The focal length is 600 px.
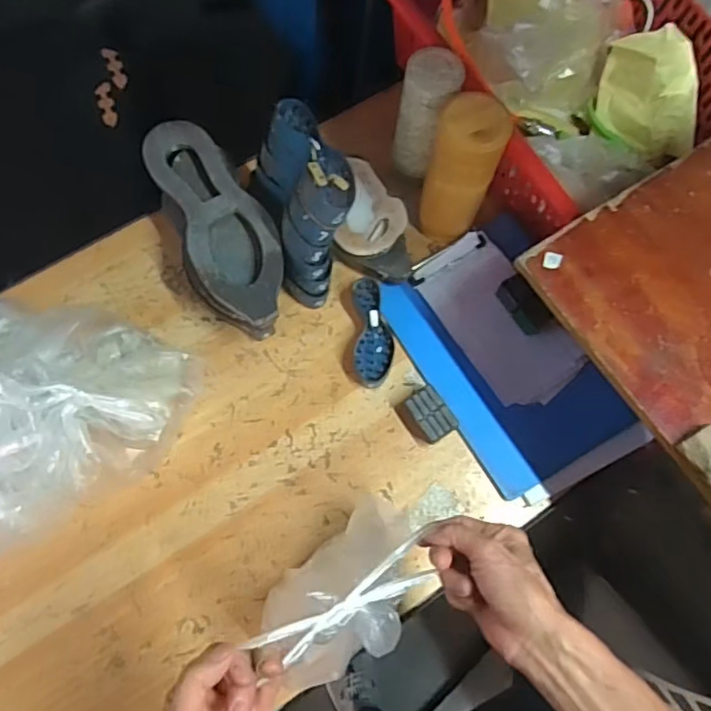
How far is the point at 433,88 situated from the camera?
668 mm

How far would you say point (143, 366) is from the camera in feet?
2.33

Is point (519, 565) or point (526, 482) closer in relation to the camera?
point (519, 565)

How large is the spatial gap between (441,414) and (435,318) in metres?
0.14

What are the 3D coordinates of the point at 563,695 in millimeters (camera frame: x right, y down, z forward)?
(146, 239, 418)

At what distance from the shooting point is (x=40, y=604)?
2.164 feet

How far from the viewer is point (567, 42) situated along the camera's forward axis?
0.74 m

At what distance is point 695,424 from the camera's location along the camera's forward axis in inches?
20.47

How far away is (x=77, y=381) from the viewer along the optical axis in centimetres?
68.7

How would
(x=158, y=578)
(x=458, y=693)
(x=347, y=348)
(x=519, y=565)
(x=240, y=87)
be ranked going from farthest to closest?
(x=240, y=87)
(x=458, y=693)
(x=347, y=348)
(x=158, y=578)
(x=519, y=565)

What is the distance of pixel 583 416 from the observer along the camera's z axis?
732mm

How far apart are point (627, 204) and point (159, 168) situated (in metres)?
0.53

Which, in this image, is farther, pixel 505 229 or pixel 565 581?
pixel 565 581

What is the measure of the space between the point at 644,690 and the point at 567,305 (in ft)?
1.03

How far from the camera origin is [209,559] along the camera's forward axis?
680mm

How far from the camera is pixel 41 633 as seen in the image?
0.65m

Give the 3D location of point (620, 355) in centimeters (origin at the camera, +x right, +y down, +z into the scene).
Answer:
(24.1, 0.0, 54.1)

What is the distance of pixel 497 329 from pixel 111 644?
0.57 m

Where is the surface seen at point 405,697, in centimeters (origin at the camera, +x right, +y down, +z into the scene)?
(11.8, 81.1, 141.1)

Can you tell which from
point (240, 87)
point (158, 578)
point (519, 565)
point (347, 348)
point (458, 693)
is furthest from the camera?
point (240, 87)

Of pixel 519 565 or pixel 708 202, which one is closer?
pixel 519 565

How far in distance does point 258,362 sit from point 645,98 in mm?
612

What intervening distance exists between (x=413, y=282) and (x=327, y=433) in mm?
227
